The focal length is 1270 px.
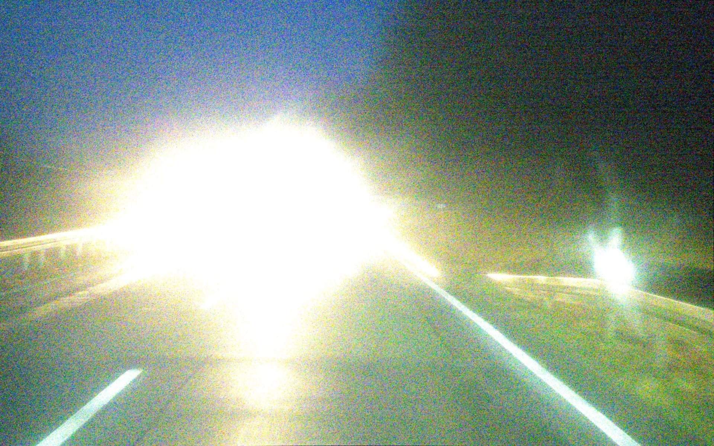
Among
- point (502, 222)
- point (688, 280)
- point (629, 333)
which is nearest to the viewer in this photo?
point (629, 333)

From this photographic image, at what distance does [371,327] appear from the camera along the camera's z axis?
1470 cm

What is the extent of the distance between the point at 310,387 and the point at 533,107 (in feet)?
110

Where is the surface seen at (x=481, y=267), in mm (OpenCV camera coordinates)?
(2538, 965, 25458)

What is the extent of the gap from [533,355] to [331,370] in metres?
2.35

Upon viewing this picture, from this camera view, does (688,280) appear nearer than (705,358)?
No

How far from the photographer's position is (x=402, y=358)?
12.0m

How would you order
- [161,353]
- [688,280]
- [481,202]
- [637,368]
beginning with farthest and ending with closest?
[481,202]
[688,280]
[161,353]
[637,368]

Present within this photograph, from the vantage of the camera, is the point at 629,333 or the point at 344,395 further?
the point at 629,333

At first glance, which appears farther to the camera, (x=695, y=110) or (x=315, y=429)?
(x=695, y=110)

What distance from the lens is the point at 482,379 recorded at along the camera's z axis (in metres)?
11.0

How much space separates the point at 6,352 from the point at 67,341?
0.86 metres

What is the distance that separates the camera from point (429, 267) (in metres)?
26.7

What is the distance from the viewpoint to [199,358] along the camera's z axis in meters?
11.9

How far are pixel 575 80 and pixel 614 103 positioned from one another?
22.9 ft

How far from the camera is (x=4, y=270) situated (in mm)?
23607

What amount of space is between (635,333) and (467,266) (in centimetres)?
1186

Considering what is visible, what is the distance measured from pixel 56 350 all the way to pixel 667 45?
20440mm

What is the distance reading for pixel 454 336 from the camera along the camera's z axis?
13814 mm

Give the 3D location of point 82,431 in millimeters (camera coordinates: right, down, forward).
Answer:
(-1719, 1340, 8056)

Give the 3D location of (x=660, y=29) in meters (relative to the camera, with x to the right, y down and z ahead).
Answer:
(6.03, -3.70, 25.15)

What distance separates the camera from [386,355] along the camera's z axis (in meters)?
12.0

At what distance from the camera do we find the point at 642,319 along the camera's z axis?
12.8 m
